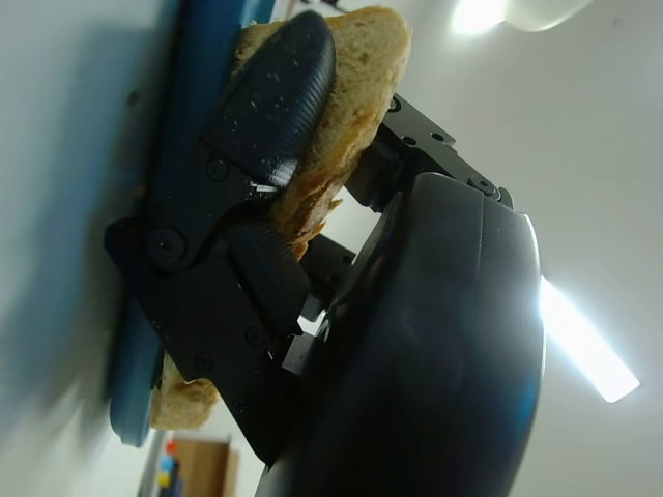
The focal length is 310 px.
Where along the depth axis is the spot at (181, 330), counting from the camera? Round it. Tell me briefly. -> Looks like 7 cm.
What depth would a depth sensor at the camera report for the spot at (235, 374)? Round it. Tell me briefly. -> I'd estimate 7 cm.
the camera and the spot at (206, 303) more than 20 cm apart? -> no
Could you tell me how far apart the spot at (249, 355) and the spot at (199, 291) really are? Round it. Tell me briefly. -> Approximately 2 cm.
Could you estimate how far the spot at (199, 291) is from the camera? Round it. Tell me briefly. -> Looks like 7 cm.
At what distance from the camera does the spot at (246, 410) appear? Round it. Tell me briefly. -> About 7 cm from the camera.
